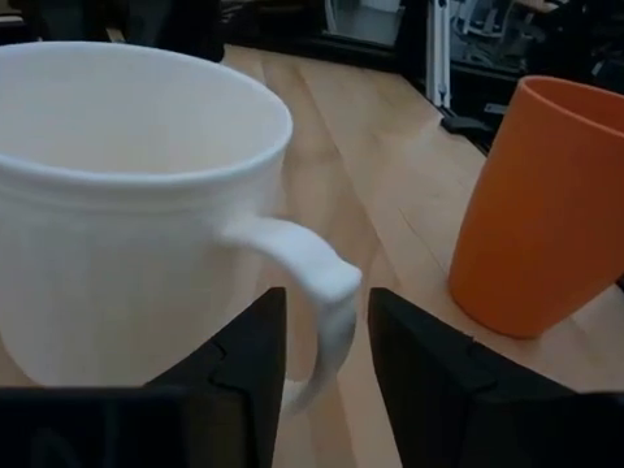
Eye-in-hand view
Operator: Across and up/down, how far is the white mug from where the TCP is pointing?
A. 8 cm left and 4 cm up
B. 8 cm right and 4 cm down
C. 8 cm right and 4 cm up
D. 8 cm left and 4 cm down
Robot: A
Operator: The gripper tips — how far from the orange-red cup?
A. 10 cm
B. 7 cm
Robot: A
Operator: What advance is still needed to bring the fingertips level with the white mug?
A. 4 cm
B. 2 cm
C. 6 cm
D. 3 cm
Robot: C
